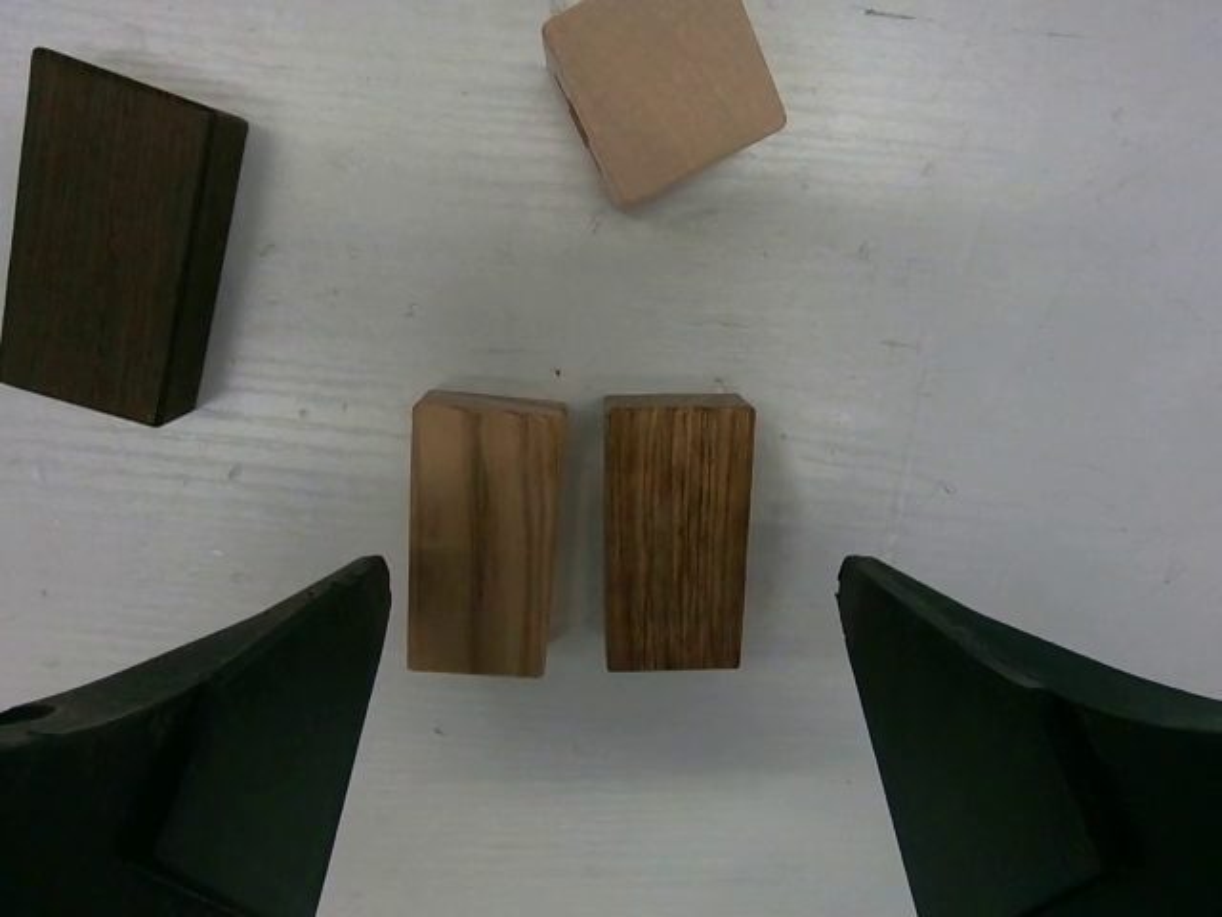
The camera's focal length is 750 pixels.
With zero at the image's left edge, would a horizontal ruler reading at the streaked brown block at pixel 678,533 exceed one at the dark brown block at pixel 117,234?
yes
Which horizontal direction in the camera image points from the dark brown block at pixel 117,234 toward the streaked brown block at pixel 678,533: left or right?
right
